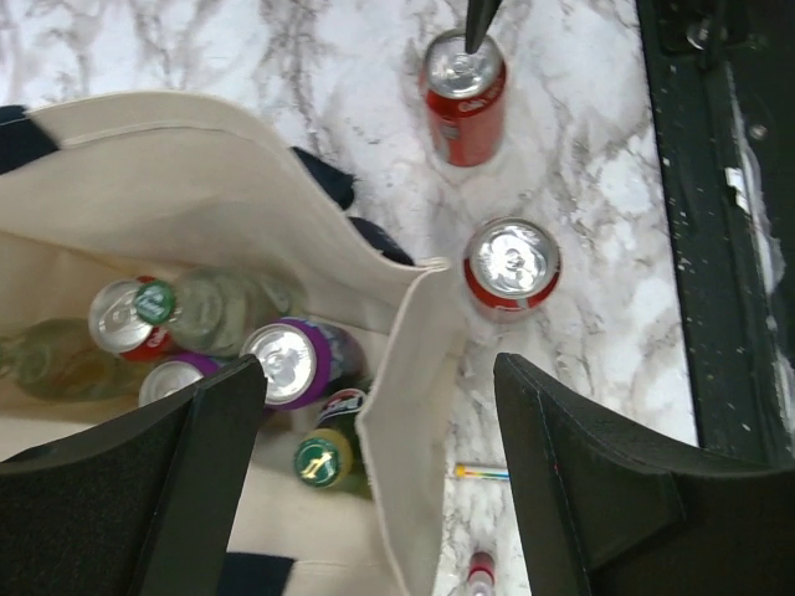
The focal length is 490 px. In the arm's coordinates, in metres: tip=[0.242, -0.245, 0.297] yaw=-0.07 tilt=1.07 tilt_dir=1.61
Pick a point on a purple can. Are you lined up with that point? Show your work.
Purple can: at (288, 360)
Spot straight below the gripper: (453, 385)
Offset right in the picture ≈ -0.100 m
Offset up in the picture ≈ 0.015 m
Picture right, in the arm's axes = (cos(yaw), sin(yaw)) = (cos(-0.07), sin(-0.07)) = (0.998, -0.070)
Picture up, in the arm's axes = (-sin(yaw), cos(yaw)) = (0.070, 0.998)
Move = offset right × picture right + offset up × picture up = -0.100 × (0.998, -0.070) + 0.015 × (0.070, 0.998) = (-0.099, 0.022) m
Target = tip + move = (0.242, -0.245) + (-0.099, 0.022) = (0.143, -0.223) m
Length of the move = √((-0.099)² + 0.022²) = 0.101 m
Lined up (within 0.02 m)? 0.101 ≥ 0.02, so no
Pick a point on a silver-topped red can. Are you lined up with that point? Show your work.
Silver-topped red can: at (118, 320)
Spot straight below the gripper: (453, 385)
Offset right in the picture ≈ -0.232 m
Offset up in the picture ≈ 0.046 m
Picture right, in the arm's axes = (cos(yaw), sin(yaw)) = (cos(-0.07), sin(-0.07)) = (0.998, -0.070)
Picture up, in the arm's axes = (-sin(yaw), cos(yaw)) = (0.070, 0.998)
Move = offset right × picture right + offset up × picture up = -0.232 × (0.998, -0.070) + 0.046 × (0.070, 0.998) = (-0.228, 0.062) m
Target = tip + move = (0.242, -0.245) + (-0.228, 0.062) = (0.014, -0.183) m
Length of the move = √((-0.228)² + 0.062²) = 0.236 m
Lined up (within 0.02 m)? 0.236 ≥ 0.02, so no
